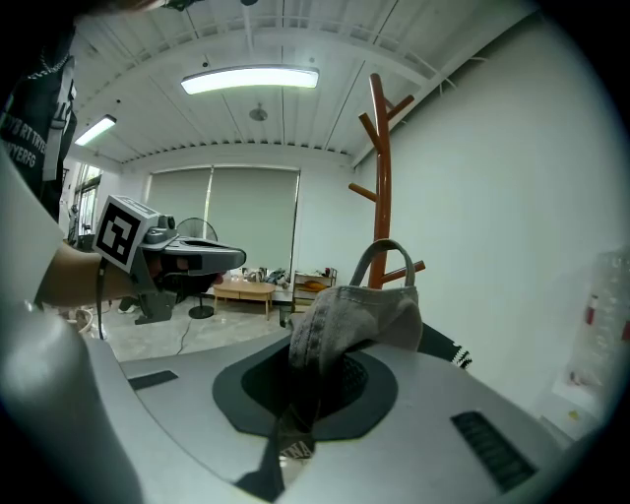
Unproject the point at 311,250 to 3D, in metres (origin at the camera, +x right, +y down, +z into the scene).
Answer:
(-0.049, -0.064, 2.658)

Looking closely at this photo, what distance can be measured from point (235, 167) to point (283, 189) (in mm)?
1028

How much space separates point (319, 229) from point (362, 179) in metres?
1.16

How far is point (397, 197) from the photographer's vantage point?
149.3 centimetres

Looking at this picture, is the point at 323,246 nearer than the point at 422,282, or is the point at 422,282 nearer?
the point at 422,282

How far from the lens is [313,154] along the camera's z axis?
2315mm

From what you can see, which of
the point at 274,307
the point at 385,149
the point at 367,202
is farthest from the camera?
the point at 274,307

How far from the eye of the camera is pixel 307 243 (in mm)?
2643

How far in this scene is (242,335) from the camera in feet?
5.22

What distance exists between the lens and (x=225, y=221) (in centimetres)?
248.7

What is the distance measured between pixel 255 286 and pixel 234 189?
71.42 inches

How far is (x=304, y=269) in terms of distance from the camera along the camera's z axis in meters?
2.67

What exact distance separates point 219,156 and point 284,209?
62.90 inches

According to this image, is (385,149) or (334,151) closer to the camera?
(385,149)

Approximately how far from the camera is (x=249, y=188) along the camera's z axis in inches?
97.99

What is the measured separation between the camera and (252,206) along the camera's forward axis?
8.310 feet

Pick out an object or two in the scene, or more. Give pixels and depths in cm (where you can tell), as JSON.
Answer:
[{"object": "coat rack", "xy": [382, 178], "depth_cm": 28.1}, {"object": "cap", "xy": [357, 314]}]

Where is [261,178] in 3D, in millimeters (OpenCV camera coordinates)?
(-976, -1394, 2499)
